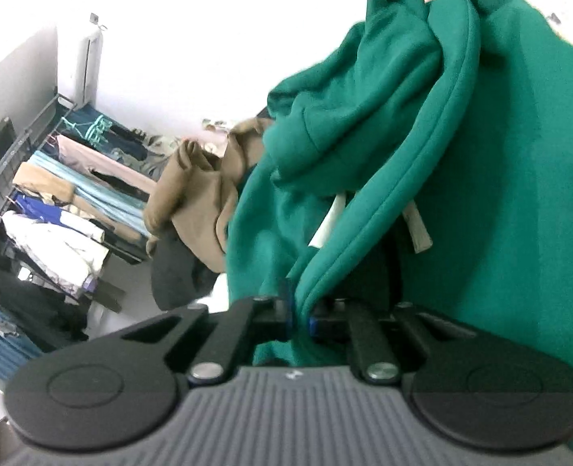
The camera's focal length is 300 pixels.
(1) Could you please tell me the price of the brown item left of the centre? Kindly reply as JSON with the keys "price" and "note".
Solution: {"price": null, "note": "I'm sorry, the price can't be told from this photo."}
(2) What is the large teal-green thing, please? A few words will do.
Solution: A piece of fabric, likely clothing
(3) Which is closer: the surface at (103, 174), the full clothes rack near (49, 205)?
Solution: the full clothes rack near (49, 205)
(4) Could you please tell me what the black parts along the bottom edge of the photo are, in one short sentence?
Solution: They are the fingers of a gripper.
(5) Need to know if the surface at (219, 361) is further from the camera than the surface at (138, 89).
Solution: no
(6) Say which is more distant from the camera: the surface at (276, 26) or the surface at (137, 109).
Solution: the surface at (137, 109)
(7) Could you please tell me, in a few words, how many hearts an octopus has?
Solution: Three hearts
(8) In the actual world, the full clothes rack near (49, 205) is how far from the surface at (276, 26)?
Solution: 1.58 m
